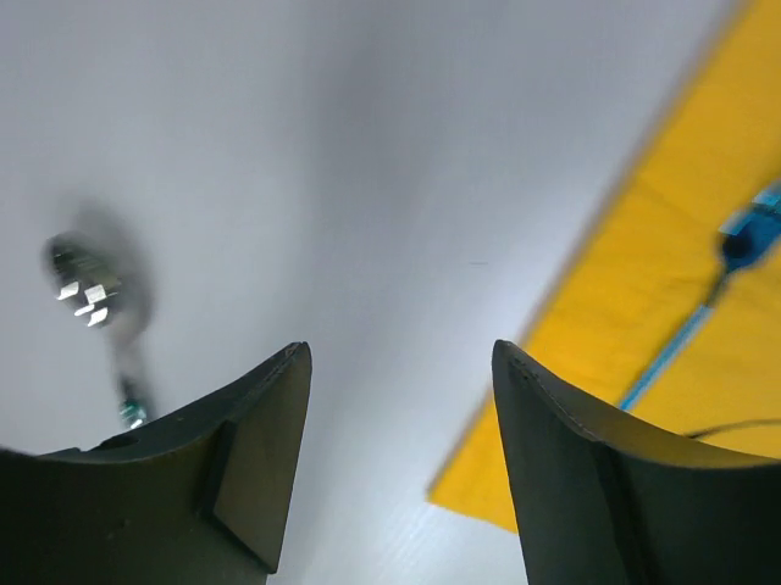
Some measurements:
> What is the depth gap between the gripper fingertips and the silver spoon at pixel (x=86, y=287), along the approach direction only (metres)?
0.054 metres
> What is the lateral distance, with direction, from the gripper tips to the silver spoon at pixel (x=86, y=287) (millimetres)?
Left by 139 millimetres
